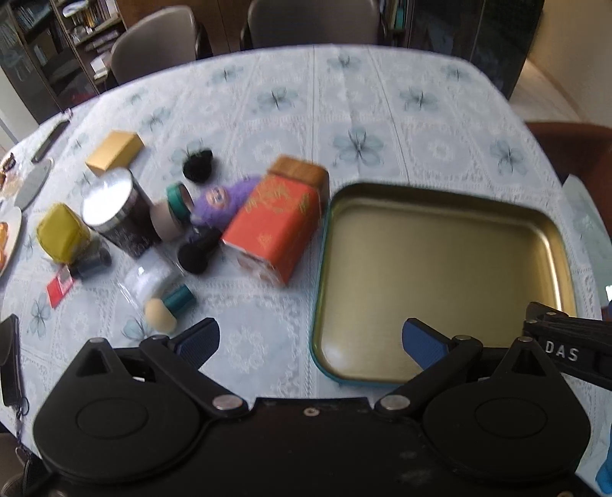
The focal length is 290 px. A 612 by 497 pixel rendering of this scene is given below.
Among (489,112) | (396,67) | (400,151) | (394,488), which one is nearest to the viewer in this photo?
(394,488)

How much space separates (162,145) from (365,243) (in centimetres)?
37.5

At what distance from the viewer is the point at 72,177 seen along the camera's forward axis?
419 mm

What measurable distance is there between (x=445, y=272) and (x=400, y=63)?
47.6 centimetres

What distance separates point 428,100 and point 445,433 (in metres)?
0.522

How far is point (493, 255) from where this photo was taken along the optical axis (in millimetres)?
291

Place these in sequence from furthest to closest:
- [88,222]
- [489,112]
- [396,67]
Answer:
[396,67] → [489,112] → [88,222]

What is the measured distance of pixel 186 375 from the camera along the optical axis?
0.070 metres

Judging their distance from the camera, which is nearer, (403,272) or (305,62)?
(403,272)

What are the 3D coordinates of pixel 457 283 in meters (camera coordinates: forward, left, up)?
(0.281, -0.157, -0.035)

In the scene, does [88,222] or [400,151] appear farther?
[400,151]

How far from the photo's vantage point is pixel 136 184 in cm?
26.7

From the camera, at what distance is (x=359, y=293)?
28.4 cm

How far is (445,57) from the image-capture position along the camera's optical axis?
514 millimetres

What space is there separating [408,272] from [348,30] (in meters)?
1.047

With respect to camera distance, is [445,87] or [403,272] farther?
[445,87]

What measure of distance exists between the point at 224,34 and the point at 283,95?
1.310m

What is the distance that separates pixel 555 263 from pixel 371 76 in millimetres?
450

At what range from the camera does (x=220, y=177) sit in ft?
1.209

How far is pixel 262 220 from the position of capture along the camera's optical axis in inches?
10.13

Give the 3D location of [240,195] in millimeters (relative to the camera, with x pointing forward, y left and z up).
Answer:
(314, 83, 64)

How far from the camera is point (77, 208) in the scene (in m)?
0.377

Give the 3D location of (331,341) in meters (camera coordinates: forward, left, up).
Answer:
(0.264, -0.018, -0.086)
